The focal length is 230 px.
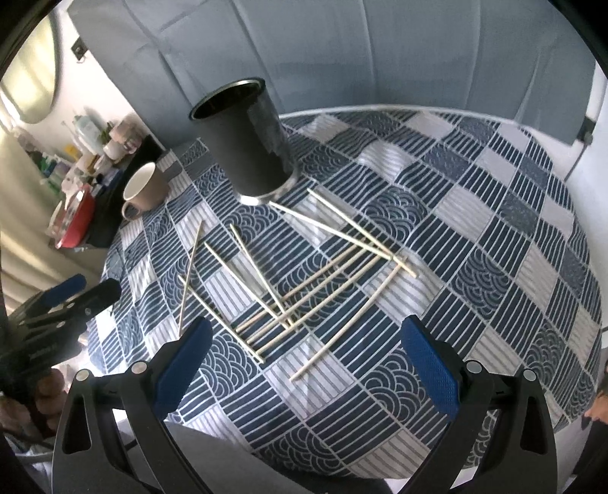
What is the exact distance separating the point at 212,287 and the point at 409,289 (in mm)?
255

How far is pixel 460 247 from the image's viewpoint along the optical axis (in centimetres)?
24.6

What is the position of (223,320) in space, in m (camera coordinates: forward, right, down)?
(0.281, -0.103, 0.087)

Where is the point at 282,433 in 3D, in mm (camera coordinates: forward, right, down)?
(203, -23, 200)

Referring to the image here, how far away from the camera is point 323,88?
1.237ft

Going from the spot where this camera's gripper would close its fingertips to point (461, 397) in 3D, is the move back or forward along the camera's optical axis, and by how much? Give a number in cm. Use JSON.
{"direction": "back", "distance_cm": 7.6}

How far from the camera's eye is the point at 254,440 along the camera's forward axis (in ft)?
0.666

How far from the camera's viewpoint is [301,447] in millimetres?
191

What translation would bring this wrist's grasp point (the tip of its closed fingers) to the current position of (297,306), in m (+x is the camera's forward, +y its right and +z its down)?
(0.123, -0.007, 0.022)

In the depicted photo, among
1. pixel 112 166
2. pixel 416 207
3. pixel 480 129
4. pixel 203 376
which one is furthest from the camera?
pixel 112 166

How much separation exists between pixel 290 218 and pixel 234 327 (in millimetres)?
166

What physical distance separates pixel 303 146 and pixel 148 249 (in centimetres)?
35.1

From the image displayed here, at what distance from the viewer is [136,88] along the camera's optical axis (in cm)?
35.4

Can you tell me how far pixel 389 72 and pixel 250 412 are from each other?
22.46 inches

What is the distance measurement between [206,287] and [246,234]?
9.6cm

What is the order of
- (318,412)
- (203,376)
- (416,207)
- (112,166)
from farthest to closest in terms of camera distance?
(112,166) → (416,207) → (203,376) → (318,412)

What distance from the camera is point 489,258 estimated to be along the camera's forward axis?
0.229 meters

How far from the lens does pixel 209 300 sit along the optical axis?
0.982 feet

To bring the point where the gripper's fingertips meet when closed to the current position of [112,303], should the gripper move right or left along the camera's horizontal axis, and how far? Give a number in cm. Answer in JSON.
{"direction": "left", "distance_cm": 14.6}

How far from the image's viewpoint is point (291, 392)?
0.224m

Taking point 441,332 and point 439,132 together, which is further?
point 439,132

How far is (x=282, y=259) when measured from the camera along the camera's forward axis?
30.0cm

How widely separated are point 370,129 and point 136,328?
54.0cm

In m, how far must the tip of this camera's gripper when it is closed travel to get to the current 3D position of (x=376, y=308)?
0.143

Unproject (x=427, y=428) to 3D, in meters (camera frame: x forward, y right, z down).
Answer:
(0.169, 0.131, 0.185)

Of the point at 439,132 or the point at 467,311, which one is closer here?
the point at 467,311
